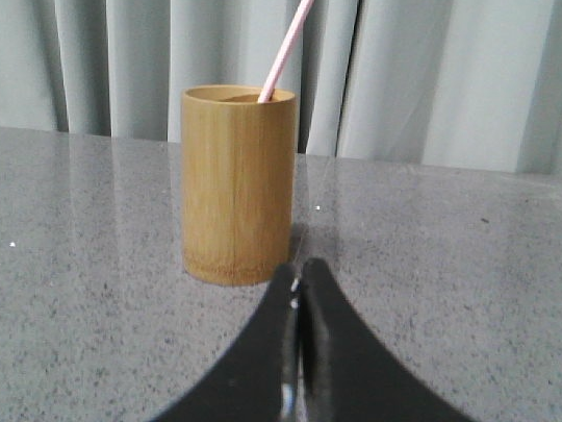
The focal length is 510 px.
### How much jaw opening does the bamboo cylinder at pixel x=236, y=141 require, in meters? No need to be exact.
A gripper closing on the bamboo cylinder at pixel x=236, y=141 needs an opening of about 0.07 m.

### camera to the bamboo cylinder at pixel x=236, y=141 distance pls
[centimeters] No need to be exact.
In this image, the depth of the bamboo cylinder at pixel x=236, y=141 is roughly 32 cm.

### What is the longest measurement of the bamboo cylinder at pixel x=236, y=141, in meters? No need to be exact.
At full length, the bamboo cylinder at pixel x=236, y=141 measures close to 0.15 m.

